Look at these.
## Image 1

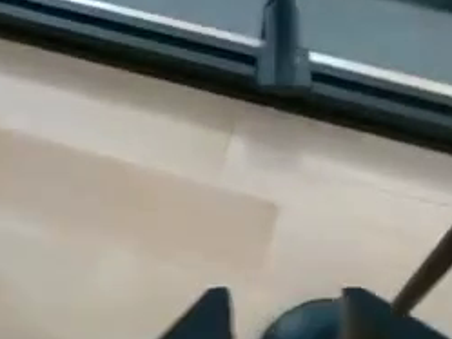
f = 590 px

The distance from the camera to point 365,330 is 8.6 cm.
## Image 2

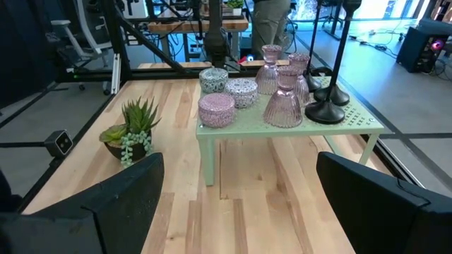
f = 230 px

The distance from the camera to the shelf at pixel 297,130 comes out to 38.5 cm.
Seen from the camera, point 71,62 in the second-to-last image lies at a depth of 31.3 cm.
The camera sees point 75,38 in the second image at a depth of 231.8 cm.
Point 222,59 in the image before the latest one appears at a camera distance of 30.2 cm.
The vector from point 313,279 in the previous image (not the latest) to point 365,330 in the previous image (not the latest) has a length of 16.8 cm.
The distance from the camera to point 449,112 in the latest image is 212.1 cm.
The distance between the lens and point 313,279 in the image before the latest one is 25.2 cm.
